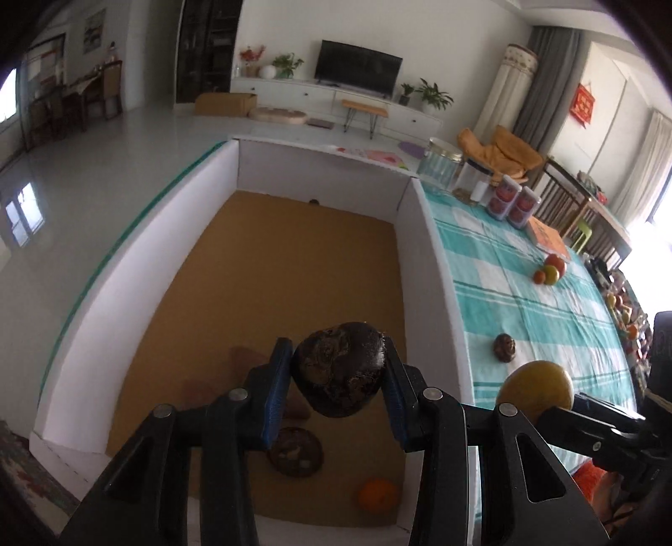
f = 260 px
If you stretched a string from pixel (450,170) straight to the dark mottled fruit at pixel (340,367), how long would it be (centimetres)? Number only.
60
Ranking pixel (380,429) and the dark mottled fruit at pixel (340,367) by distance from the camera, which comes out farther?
pixel (380,429)
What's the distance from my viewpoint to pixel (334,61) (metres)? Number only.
2.01
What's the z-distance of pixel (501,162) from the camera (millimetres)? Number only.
1721
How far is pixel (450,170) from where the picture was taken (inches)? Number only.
21
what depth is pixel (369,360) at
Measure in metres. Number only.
0.10
